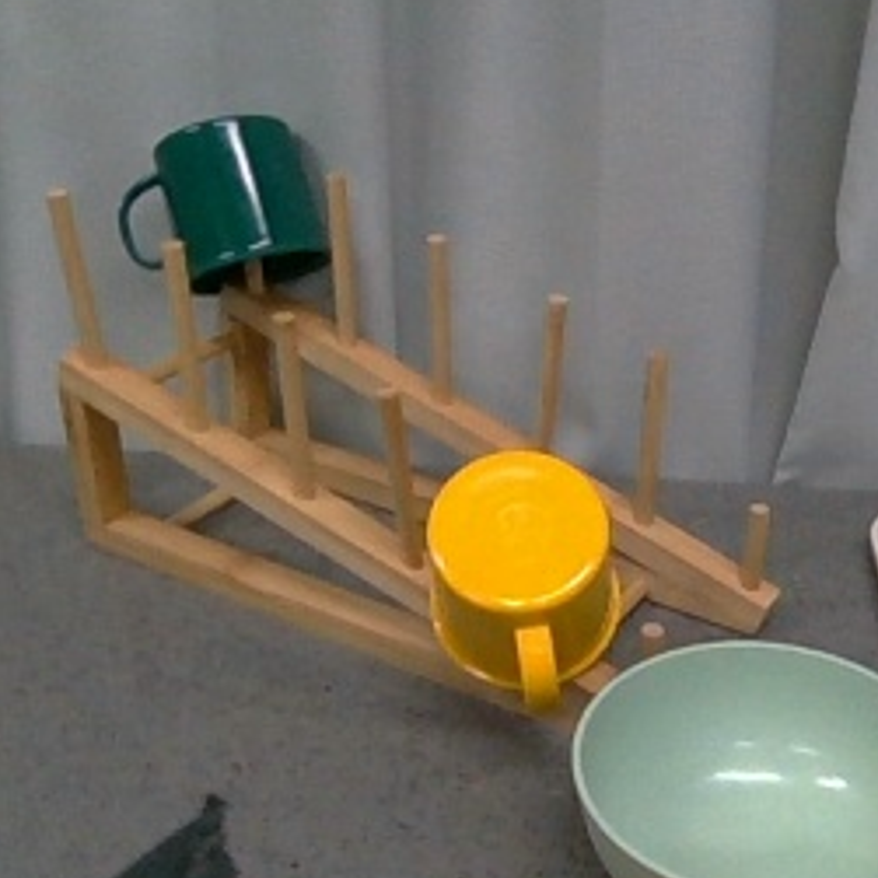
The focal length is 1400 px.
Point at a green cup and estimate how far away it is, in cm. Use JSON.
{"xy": [229, 173], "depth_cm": 66.1}
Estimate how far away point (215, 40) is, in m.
0.662
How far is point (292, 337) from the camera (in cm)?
56.1
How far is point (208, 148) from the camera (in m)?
0.660
